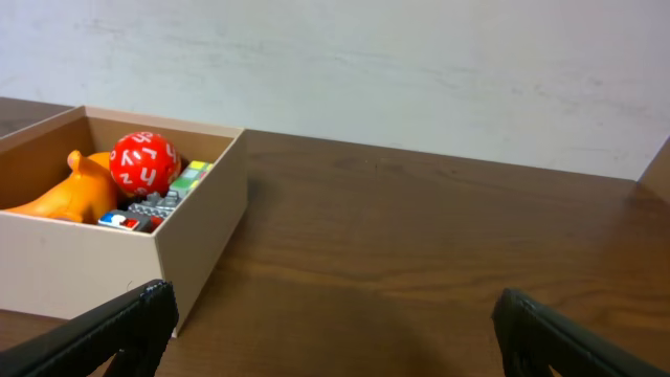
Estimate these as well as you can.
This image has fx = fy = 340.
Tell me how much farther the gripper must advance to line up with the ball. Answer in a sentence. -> Measured along the approach axis, the fingertips are short of the ball by 22.2 centimetres.
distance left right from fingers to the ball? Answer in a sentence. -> The lateral offset of the ball from the gripper fingertips is 17.5 centimetres to the left.
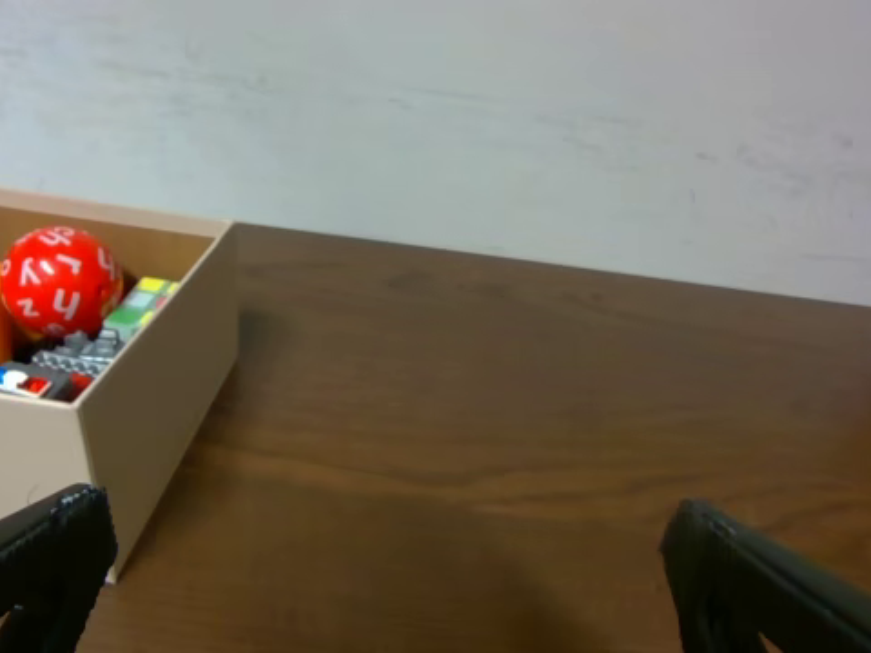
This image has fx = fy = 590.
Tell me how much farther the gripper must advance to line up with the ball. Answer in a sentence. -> Measured along the approach axis, the fingertips are short of the ball by 22.4 centimetres.
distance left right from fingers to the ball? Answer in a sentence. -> The lateral offset of the ball from the gripper fingertips is 17.5 centimetres to the left.
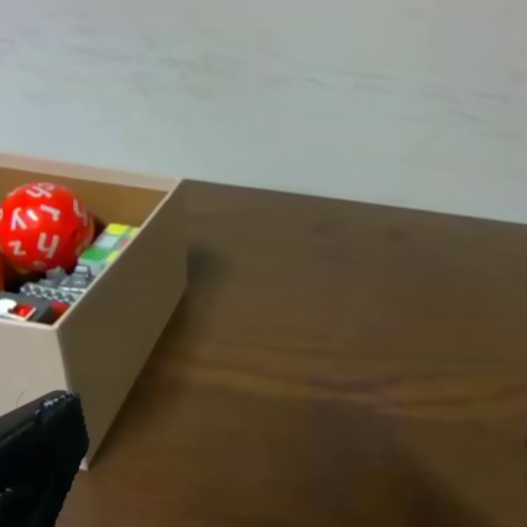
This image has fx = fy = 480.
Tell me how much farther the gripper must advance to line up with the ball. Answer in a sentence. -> Measured along the approach axis, the fingertips are short of the ball by 22.4 centimetres.
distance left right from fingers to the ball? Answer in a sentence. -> The lateral offset of the ball from the gripper fingertips is 17.5 centimetres to the left.
